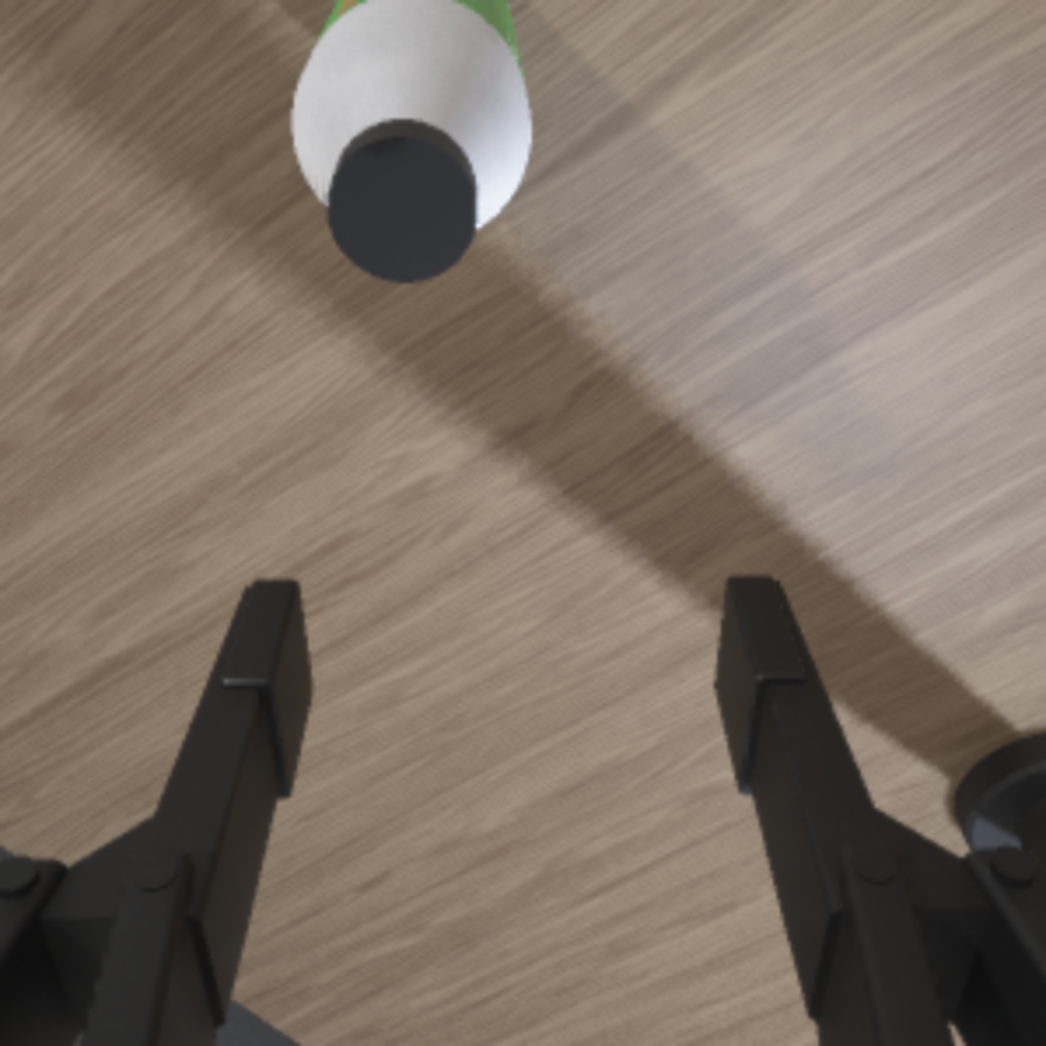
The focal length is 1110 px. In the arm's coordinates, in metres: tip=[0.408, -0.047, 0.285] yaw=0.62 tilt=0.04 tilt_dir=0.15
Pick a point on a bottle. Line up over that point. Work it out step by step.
Bottle: pixel (411, 82)
Spot straight below the gripper: (482, 139)
Gap right in the image ≈ -0.016 m
Gap up in the image ≈ 0.057 m
Image right, in the arm's axes = (cos(yaw), sin(yaw)) = (cos(0.62), sin(0.62)) = (0.814, 0.581)
Image up, in the arm's axes = (-sin(yaw), cos(yaw)) = (-0.581, 0.814)
Move = gap right * image right + gap up * image up = -0.016 * (0.814, 0.581) + 0.057 * (-0.581, 0.814) = (-0.046, 0.037) m
New position = tip + move = (0.408, -0.047) + (-0.046, 0.037) = (0.362, -0.010) m
Length of the move = sqrt((-0.046)^2 + 0.037^2) = 0.059 m
Lined up already (within 0.02 m)? 0.059 >= 0.02, so no
